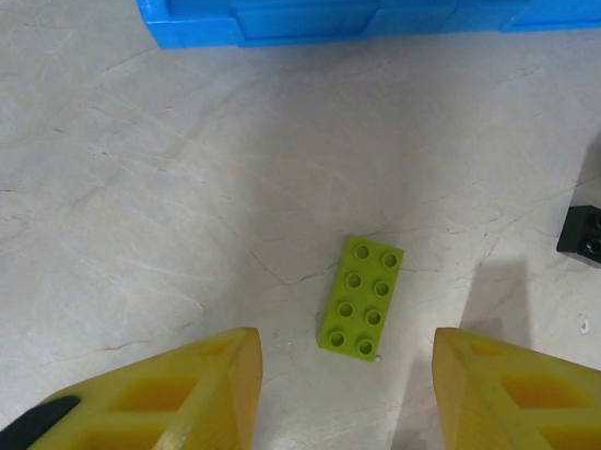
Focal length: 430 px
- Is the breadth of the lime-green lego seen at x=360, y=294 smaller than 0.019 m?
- No
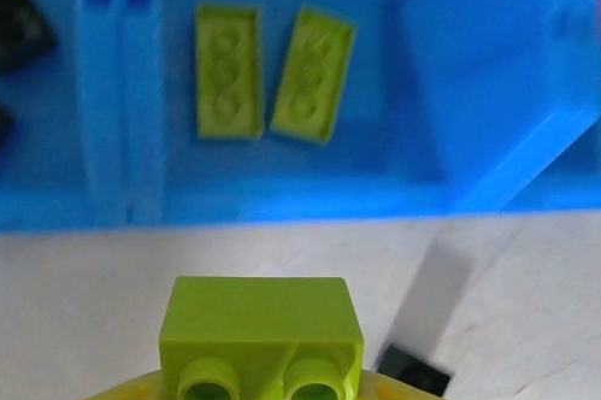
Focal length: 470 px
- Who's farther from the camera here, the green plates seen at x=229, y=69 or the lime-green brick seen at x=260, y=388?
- The green plates
